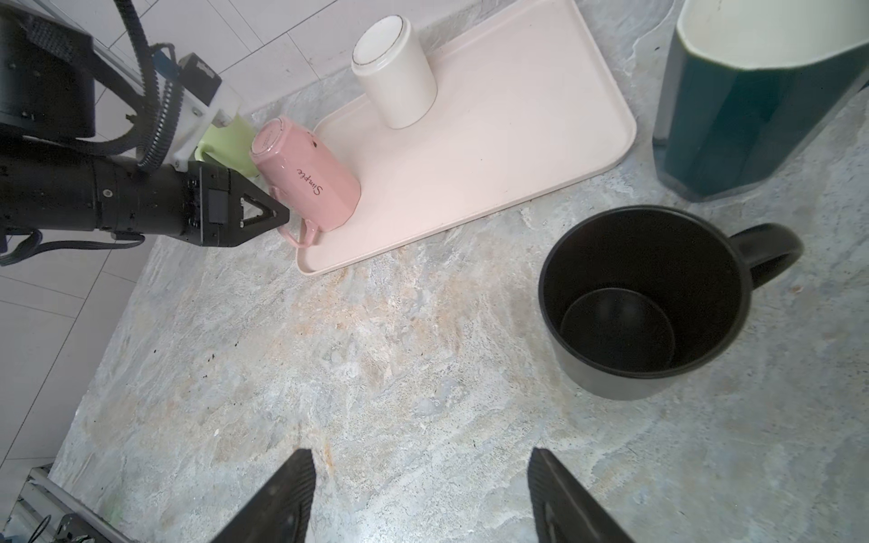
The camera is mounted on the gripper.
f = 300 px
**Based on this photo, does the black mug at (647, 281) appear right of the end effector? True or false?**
True

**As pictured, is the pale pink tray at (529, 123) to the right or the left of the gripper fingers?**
right

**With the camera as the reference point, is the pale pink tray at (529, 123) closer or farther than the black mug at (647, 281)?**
farther

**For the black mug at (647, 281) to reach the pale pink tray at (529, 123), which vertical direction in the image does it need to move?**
up

